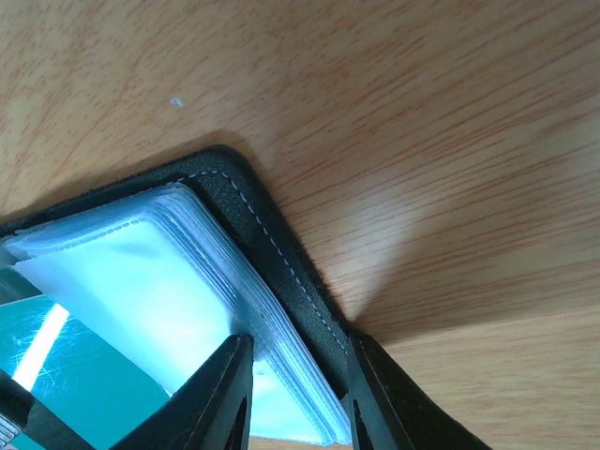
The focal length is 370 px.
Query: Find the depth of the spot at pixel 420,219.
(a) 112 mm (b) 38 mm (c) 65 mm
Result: c
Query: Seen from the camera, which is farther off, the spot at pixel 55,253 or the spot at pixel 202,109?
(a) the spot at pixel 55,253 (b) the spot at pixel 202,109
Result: a
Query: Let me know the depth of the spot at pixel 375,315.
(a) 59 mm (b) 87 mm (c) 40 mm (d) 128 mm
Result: b
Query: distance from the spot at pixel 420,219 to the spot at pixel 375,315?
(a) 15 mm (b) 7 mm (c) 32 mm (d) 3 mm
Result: c
